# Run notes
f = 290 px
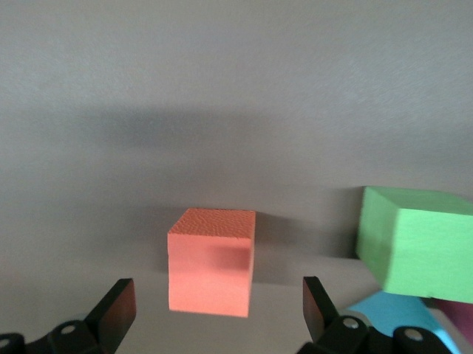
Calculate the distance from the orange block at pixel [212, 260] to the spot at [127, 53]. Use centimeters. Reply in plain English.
18 centimetres

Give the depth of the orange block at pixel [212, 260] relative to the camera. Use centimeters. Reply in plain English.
I'd say 19 centimetres.

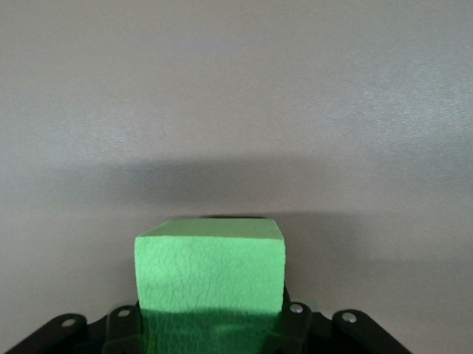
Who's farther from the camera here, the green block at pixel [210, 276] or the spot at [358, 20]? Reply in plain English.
The spot at [358, 20] is further away.

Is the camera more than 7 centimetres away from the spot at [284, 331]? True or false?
true

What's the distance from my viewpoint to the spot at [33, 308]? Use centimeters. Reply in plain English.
The camera is 22 centimetres from the spot at [33, 308].

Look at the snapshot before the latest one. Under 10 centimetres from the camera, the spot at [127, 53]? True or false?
false

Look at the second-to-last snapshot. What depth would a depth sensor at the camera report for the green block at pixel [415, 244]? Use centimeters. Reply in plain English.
The green block at pixel [415, 244] sits about 18 centimetres away.

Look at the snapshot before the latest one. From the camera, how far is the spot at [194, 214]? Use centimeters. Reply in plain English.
23 centimetres, roughly.

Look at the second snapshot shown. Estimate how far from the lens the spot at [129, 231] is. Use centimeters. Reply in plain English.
Approximately 20 centimetres.

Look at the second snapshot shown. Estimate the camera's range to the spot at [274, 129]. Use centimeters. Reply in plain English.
Somewhere near 17 centimetres.

